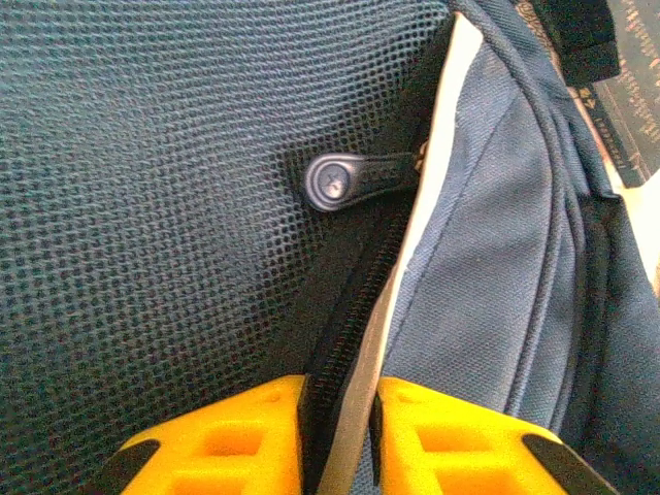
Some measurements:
Find the distance between the spot at pixel [15, 84] and the spot at pixel [111, 271]. Report lengths in centimeters. Just the number.
3.7
The spot at pixel [387, 254] and the spot at pixel [298, 306]: distance? Report lengths in centimeters. Just the number.
2.3
How far away from the viewer does the spot at pixel [290, 210] sit? Report lengths in centimeters. Just the number.
8.7
Judging from the image, how far is the spot at pixel [338, 42] from the spot at pixel [52, 470]? Report lengths in centimeters. Just the number.
10.4
Say the depth of the spot at pixel [15, 84]. Report lengths in centimeters. Just the number.
7.1
How far does the spot at pixel [387, 254] lie from the point of view of this shot? Report lengths in centimeters. Just the number.
9.0
